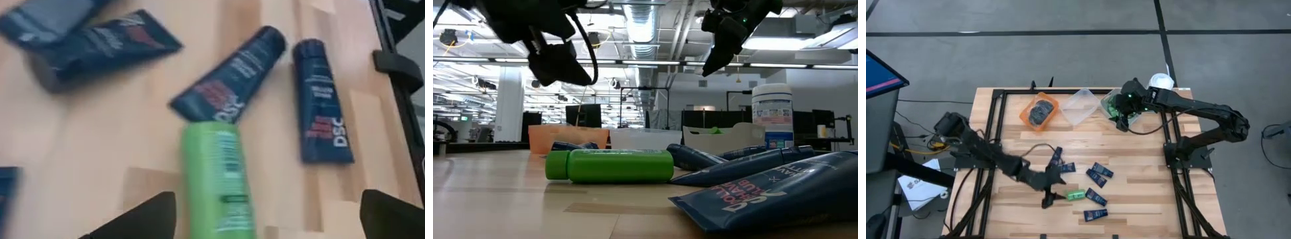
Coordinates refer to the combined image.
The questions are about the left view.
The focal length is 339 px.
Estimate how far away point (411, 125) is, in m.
0.318
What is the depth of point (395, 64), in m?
0.351
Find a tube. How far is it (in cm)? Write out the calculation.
Position in the image: (227, 77)
Opposite edges: (220, 63), (249, 99)
Apparent size = √((249 - 220)² + (99 - 63)²) = 46 px
True size ≈ 3.6 cm
Distance = focal length · true size / apparent size = 339 · 3.6 / 46 = 26.5 cm
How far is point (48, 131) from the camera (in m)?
0.200
